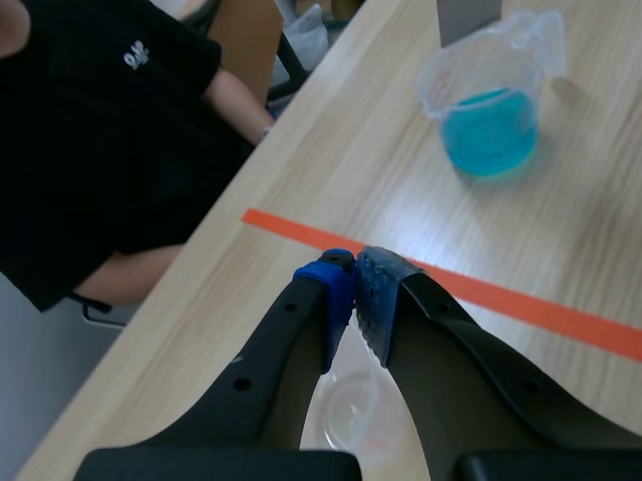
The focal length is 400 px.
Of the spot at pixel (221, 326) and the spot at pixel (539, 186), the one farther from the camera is the spot at pixel (221, 326).
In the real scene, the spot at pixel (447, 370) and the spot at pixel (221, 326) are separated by 0.344 m, point to point.
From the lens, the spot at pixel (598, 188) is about 0.293 m away.
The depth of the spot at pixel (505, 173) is 0.338 m.
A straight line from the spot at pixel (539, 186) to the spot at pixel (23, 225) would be 0.605 m long.
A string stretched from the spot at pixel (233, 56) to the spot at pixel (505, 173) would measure 1.136 m.
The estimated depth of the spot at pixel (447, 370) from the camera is 0.081 m.
